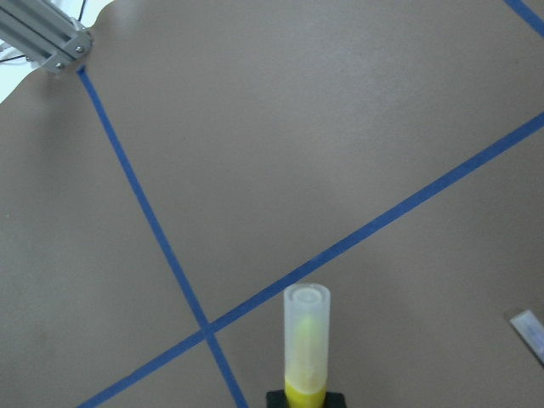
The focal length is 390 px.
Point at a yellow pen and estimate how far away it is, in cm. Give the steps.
Location: (306, 341)
Edge pixels: (284, 345), (328, 345)
Apparent span = 328 - 284 = 44 px
Physical span ≈ 1.7 cm
Distance = focal length * physical span / apparent span = 390 * 1.7 / 44 = 15.1 cm
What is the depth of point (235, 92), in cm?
40.2
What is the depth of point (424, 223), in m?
0.324
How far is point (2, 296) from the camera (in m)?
0.451
